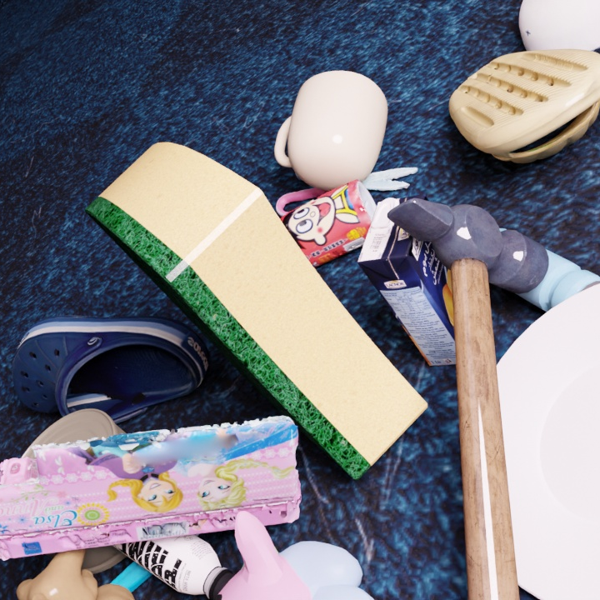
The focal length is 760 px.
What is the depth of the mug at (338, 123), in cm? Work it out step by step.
Opposite edges: (331, 70), (330, 189)
Real size ≈ 12.4 cm
Apparent size = √((331 − 330)² + (189 − 70)²) = 119 px
Distance from the camera = focal length × real size ÷ apparent size = 760 × 12.4 ÷ 119 = 79.2 cm
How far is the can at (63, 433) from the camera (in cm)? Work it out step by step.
Opposite edges: (63, 416), (123, 559)
Real size ≈ 13.9 cm
Apparent size = √((123 − 63)² + (559 − 416)²) = 155 px
Distance from the camera = focal length × real size ÷ apparent size = 760 × 13.9 ÷ 155 = 68.2 cm
